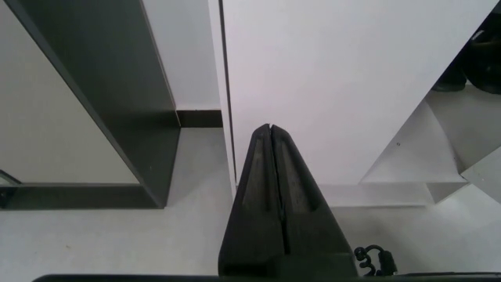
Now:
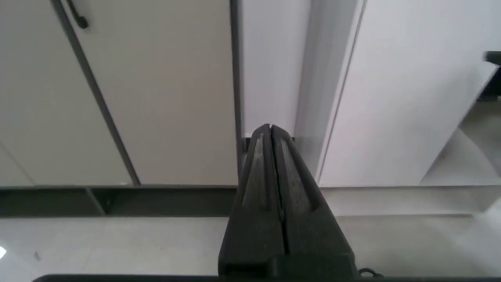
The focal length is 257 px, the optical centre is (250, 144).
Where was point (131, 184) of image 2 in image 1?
[8, 183]
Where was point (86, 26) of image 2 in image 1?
out of view
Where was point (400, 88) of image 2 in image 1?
[312, 79]
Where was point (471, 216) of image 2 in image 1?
[424, 207]
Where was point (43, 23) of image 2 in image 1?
out of view
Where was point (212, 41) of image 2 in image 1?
out of view
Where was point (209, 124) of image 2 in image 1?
[60, 123]
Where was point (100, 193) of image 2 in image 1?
out of view
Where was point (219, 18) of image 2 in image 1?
out of view
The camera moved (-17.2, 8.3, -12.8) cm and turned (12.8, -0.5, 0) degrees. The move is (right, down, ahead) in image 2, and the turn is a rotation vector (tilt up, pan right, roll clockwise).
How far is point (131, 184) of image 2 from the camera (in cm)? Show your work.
In image 1: (8, 183)
Lens distortion: small
With the camera's turn undone = (8, 183) rotated by (-12.8, 0.5, 0) degrees = (-3, 244)
Parallax in x = -3 − 131 = -134 px
Pixels from centre = -3 − 250 = -253 px
Depth = (focal length × move right − pixels from centre × move ahead) ÷ parallax = (257 × (-17.2) − (-253) × (-12.8)) ÷ (-134) = (-4420.4 − 3238.4) ÷ (-134) = -7658.8 ÷ (-134) = 57.2 cm
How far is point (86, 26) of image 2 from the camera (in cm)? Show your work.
In image 1: out of view, so can't triangulate
Estimated depth ≈ 35.1 cm
